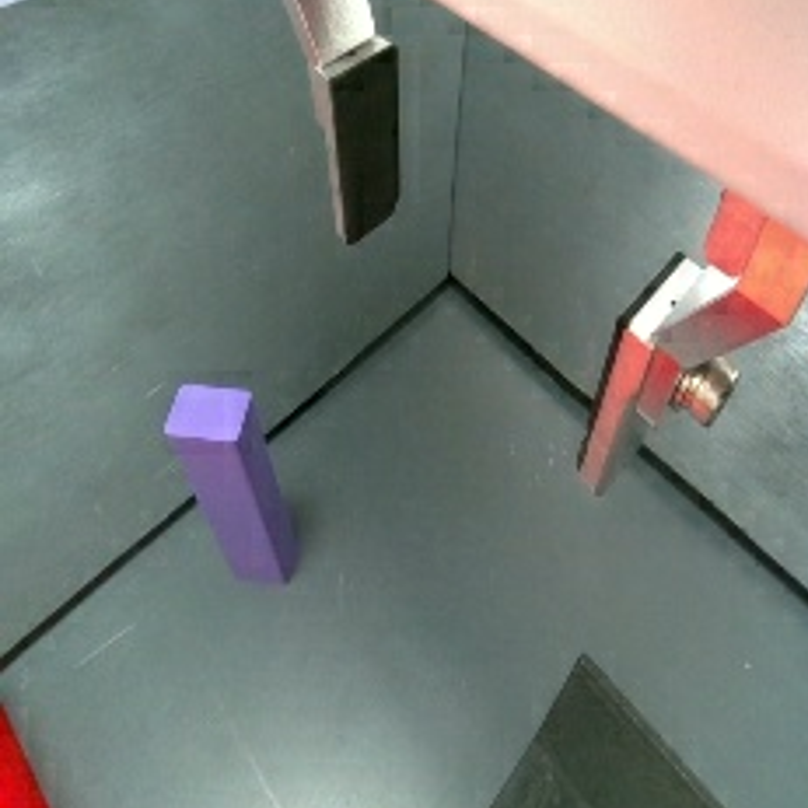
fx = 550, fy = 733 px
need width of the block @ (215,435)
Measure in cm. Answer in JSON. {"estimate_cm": 3.4}
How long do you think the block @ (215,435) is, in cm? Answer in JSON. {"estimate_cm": 9.8}
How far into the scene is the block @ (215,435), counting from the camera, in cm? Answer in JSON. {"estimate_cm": 22.5}
